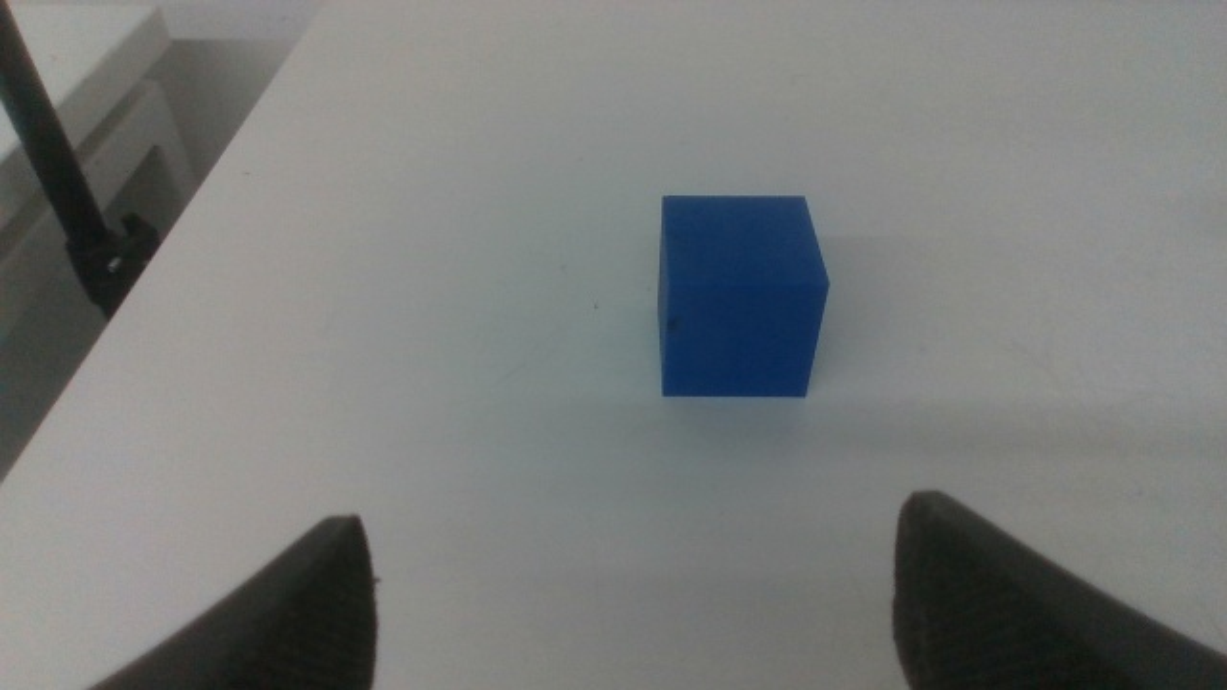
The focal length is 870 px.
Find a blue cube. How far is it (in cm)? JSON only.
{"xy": [740, 294], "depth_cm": 25.7}
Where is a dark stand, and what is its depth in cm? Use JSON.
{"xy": [69, 192], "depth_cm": 43.3}
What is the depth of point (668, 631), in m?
0.23
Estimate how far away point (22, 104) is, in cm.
40.2
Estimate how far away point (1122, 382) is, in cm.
29.0
